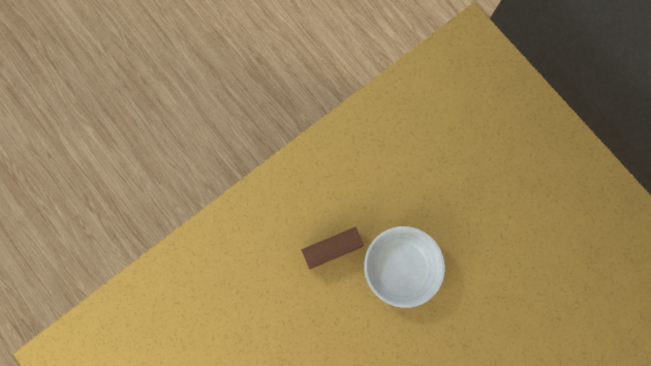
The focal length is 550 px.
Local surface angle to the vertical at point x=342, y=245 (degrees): 90 degrees
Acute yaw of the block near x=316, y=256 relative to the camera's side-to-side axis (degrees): 23 degrees
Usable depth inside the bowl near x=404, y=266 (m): 0.028 m
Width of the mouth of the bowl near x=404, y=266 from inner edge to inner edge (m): 0.095 m
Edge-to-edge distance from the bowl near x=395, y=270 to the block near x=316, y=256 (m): 0.006 m
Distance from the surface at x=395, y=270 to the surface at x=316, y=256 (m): 0.107 m
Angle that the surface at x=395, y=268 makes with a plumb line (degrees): 90 degrees
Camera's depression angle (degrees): 79 degrees
